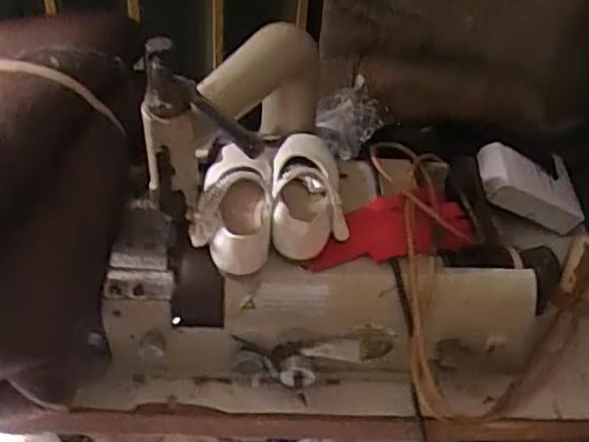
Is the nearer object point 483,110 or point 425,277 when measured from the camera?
point 425,277

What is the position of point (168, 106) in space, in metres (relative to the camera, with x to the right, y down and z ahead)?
(-0.110, -0.100, 0.559)

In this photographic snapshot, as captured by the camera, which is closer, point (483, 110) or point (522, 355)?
point (522, 355)

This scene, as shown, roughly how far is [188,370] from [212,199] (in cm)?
18.9

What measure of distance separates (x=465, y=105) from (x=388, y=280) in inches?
13.67

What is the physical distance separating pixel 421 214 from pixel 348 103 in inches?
9.12

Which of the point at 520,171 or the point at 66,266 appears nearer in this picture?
the point at 66,266

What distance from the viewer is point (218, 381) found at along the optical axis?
2.385 ft

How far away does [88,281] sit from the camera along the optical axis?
25.05 inches

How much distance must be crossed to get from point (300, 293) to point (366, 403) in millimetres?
157

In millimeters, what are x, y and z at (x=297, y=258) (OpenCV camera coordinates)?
(3, 38, 655)

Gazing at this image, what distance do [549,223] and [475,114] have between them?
7.25 inches

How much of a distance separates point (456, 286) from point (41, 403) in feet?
1.390

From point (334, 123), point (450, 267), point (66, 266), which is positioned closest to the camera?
point (66, 266)

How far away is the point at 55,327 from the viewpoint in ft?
1.970

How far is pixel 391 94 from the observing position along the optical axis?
36.19 inches

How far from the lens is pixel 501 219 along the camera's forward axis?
2.980 feet

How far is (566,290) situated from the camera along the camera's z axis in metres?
0.786

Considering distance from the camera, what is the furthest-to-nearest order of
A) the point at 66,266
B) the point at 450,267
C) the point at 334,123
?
the point at 334,123, the point at 450,267, the point at 66,266

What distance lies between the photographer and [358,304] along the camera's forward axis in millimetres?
674

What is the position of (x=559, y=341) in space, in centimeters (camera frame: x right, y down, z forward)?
(32.4, 14.7, 78.4)

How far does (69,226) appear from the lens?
62.8 cm

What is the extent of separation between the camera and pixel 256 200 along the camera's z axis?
2.303 ft
